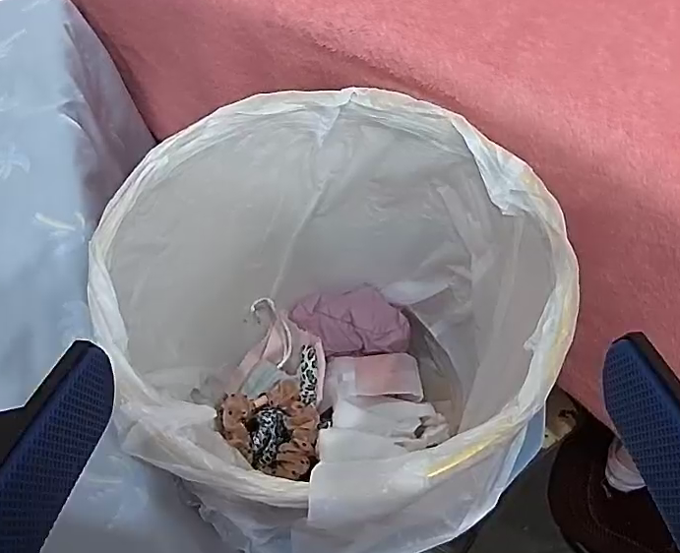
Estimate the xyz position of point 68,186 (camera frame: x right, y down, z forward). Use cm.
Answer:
(-17.5, -5.3, 36.2)

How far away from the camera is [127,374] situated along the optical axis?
10.39 inches

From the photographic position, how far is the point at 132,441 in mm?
247

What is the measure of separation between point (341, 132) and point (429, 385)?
0.21 metres

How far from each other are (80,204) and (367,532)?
0.25 m

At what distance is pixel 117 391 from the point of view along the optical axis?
0.847 feet

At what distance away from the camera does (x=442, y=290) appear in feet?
1.46

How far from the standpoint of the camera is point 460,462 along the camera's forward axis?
235 mm

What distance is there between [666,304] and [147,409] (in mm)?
288

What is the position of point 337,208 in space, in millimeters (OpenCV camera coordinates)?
(-2, -48, 427)

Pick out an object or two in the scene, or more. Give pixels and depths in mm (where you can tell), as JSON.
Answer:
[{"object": "plastic bag", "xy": [200, 159], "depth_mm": 359}, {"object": "dark stand", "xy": [613, 543]}]

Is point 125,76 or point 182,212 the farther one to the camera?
point 125,76

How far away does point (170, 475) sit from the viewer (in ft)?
0.88

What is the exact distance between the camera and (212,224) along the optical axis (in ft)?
1.30

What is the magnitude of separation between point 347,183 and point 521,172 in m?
0.13

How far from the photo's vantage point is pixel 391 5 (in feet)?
1.27

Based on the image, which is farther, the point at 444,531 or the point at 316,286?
the point at 316,286

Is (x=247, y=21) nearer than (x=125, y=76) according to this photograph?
Yes
